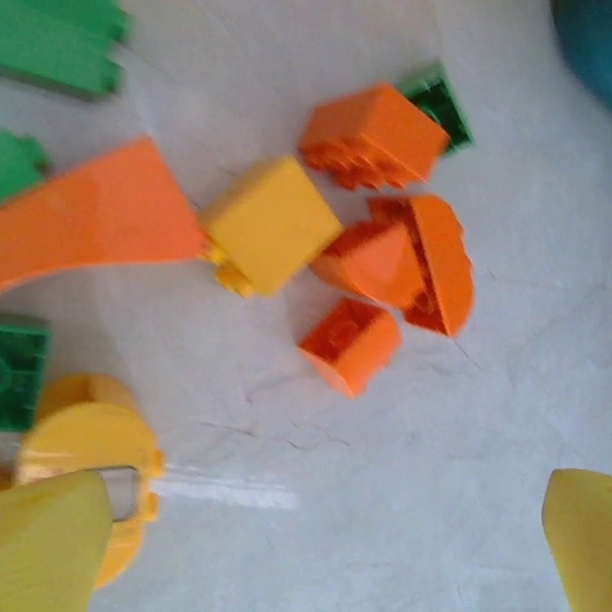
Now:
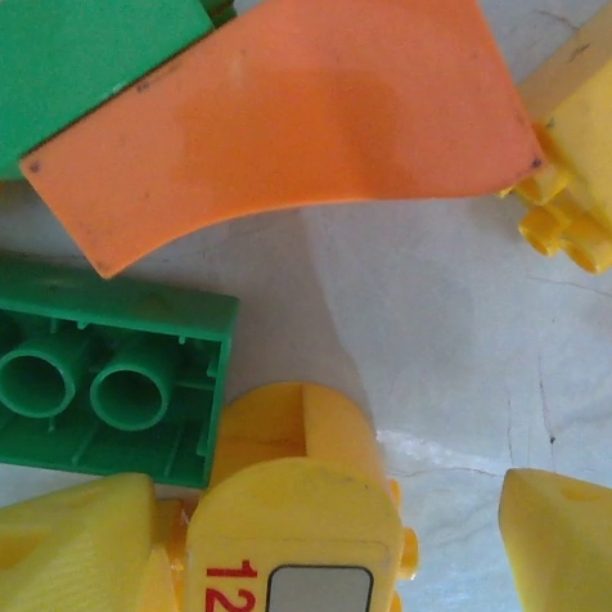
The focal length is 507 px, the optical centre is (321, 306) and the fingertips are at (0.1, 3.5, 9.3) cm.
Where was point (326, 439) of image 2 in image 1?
[104, 394]
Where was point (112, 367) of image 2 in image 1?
out of view
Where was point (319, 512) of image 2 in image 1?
[102, 434]
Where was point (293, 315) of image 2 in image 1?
[86, 332]
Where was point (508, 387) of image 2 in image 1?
[220, 370]
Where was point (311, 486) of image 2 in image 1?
[97, 418]
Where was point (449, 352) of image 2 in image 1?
[184, 351]
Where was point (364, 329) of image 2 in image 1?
[131, 339]
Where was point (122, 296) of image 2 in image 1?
out of view
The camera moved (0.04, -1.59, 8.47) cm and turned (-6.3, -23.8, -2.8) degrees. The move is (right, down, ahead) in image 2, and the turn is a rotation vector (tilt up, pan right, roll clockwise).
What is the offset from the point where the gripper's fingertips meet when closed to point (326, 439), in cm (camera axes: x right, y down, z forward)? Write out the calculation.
Match in image 1: (104, 394)
Lens distortion: small
With the camera's turn undone = (104, 394) rotated by (6.3, 23.8, 2.8) degrees = (325, 327)
Shift in y = 327 − 439 = -112 px
Pixels from centre = 327 − 306 = 21 px
Depth = (focal length × move down − pixels from centre × move ahead) / shift = (507 × (-1.59) − 21 × 8.47) / (-112) = (-806.13 − 177.87) / (-112) = -984 / (-112) = 8.8 cm
Right of the camera = (x − centre x) × depth / focal length = (326 − 321) × 8.8 / 507 = 0.1 cm
Down from the camera = (y − centre y) × depth / focal length = (439 − 306) × 8.8 / 507 = 2.3 cm
Offset = (right, down, depth) − fingertips = (0.1, 2.3, 8.8) − (0.1, 3.5, 9.3) = (0.0, -1.2, -0.5) cm
Between the fingers? maybe
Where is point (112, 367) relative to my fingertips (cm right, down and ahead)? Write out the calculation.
Match in image 1: out of view, so can't triangulate
Estimated depth ≈ 8.3 cm
Right of the camera = (x − centre x) × depth / focal length = (112 − 321) × 8.3 / 507 = -3.4 cm
Down from the camera = (y − centre y) × depth / focal length = (367 − 306) × 8.3 / 507 = 1.0 cm
Offset = (right, down, depth) − fingertips = (-3.4, 1.0, 8.3) − (0.1, 3.5, 9.3) = (-3.5, -2.5, -1.0) cm
Between the fingers? no
